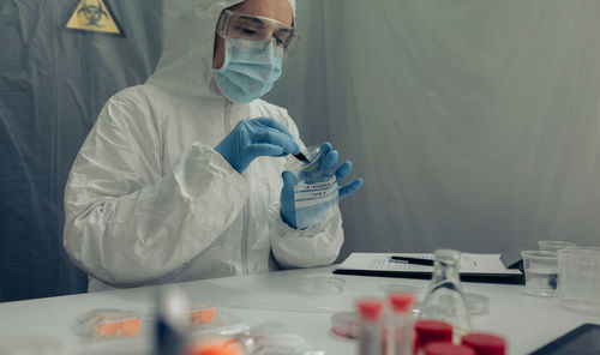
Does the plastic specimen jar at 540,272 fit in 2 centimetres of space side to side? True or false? false
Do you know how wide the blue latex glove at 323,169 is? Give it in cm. approx. 10 centimetres
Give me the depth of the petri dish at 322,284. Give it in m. approx. 0.93 metres
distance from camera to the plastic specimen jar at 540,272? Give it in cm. approx. 89 centimetres
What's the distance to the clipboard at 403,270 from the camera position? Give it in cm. approx. 99 centimetres
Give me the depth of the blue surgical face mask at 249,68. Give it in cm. approx. 114 centimetres
